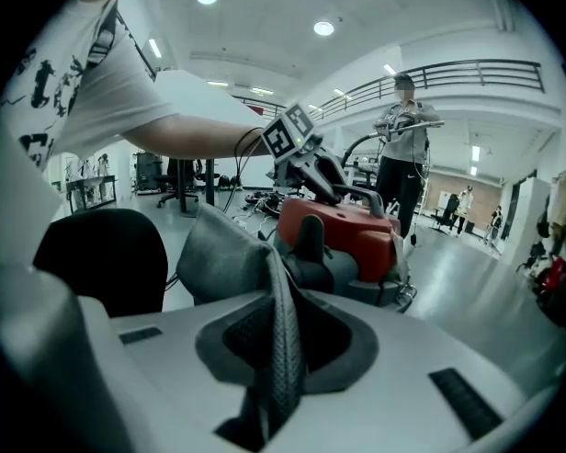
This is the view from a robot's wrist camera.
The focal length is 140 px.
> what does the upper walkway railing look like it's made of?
It looks like metal.
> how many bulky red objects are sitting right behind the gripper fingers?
There is one bulky red object there.
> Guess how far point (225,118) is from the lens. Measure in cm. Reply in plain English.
319.8 centimeters or so.
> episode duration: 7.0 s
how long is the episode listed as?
7.0 s
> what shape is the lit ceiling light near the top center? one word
Round
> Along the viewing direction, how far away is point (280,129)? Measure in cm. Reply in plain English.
That's 19.2 centimeters.
